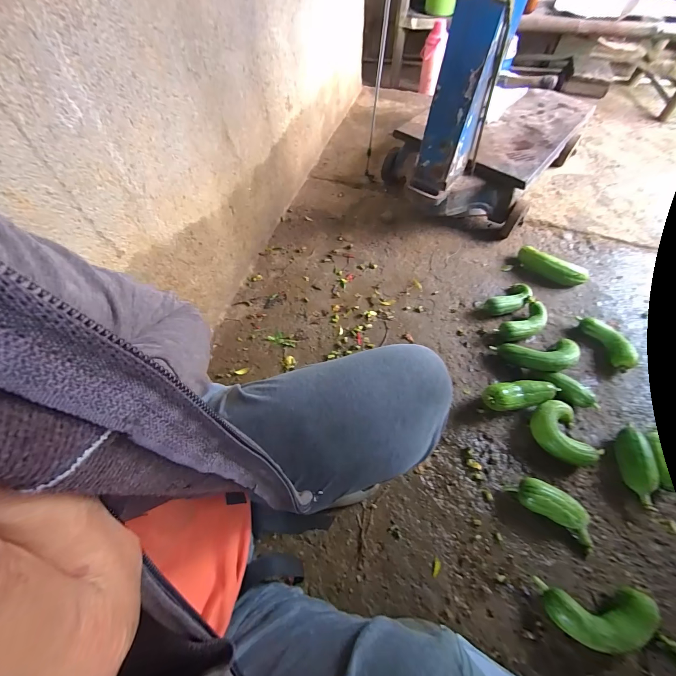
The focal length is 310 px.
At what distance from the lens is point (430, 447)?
14.50 inches

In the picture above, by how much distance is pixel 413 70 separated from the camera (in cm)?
196.9

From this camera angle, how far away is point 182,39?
1.865 feet

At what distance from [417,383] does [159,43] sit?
701 millimetres

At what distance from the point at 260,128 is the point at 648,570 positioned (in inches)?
54.25

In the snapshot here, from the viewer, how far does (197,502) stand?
265 mm

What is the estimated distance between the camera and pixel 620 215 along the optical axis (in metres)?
1.204

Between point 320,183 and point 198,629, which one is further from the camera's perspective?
point 320,183

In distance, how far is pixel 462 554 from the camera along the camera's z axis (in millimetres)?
624

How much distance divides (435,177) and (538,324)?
1.675ft

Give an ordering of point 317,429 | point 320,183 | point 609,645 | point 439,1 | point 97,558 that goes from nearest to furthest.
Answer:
point 97,558 → point 317,429 → point 609,645 → point 320,183 → point 439,1

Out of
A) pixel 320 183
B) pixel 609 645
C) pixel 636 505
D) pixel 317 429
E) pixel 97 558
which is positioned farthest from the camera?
pixel 320 183

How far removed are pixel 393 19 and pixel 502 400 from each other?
87.97 inches

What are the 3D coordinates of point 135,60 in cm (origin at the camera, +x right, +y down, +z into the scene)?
(-32.1, -43.9, 49.8)

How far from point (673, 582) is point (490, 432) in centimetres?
41.6

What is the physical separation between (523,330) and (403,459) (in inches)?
26.50

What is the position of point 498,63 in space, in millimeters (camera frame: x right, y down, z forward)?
(365, -624, 716)

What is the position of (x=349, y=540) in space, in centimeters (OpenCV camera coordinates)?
(2.2, 40.0, 62.2)

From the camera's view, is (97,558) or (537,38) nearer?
(97,558)

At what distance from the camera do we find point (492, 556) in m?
0.625

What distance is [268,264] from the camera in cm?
102.0

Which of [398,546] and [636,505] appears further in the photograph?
[636,505]

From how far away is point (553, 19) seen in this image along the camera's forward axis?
160.7cm
